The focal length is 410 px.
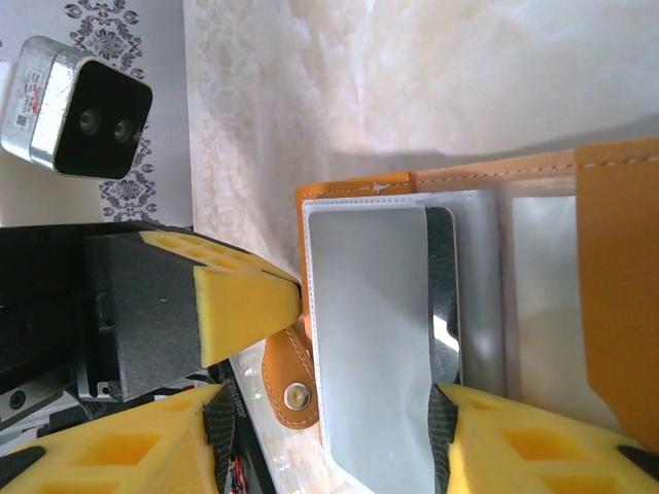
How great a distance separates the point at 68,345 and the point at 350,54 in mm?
141

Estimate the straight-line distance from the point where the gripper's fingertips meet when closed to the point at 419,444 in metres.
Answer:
0.03

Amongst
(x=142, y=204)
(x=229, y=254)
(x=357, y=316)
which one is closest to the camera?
(x=357, y=316)

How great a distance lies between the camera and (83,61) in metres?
0.14

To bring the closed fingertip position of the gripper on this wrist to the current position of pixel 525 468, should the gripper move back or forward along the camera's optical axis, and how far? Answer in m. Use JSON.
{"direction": "back", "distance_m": 0.036}

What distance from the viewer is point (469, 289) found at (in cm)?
8.6

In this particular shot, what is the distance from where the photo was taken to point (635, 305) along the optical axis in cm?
6.1

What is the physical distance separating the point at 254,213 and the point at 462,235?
18.7 cm

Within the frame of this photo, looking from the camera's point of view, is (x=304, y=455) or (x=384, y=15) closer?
(x=384, y=15)

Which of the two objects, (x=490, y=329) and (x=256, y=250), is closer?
(x=490, y=329)

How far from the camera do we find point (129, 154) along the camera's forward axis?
0.17 m

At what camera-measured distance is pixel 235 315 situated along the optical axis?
5.46 inches

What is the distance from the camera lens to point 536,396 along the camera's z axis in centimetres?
8.1

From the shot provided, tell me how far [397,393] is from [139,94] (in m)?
0.15

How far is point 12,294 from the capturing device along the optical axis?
0.399 feet

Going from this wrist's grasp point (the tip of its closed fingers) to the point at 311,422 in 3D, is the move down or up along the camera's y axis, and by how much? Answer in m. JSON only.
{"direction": "down", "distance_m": 0.027}

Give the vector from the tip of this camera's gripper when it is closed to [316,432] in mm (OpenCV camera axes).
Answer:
(-7, 59, 117)

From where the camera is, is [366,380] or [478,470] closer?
[478,470]

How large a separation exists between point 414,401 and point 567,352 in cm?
4.0

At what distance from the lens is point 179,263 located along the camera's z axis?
0.438 ft

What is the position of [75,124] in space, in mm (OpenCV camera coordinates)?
(-90, -45, 142)

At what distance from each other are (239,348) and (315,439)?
99 millimetres

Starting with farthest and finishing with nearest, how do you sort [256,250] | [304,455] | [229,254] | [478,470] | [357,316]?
1. [256,250]
2. [304,455]
3. [229,254]
4. [357,316]
5. [478,470]

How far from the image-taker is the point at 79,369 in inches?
5.81

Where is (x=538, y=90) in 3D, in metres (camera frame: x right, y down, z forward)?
(0.039, -0.031, 0.076)

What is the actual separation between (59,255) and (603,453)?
15.7 cm

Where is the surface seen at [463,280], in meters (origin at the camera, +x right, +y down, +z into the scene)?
(0.029, 0.006, 0.086)
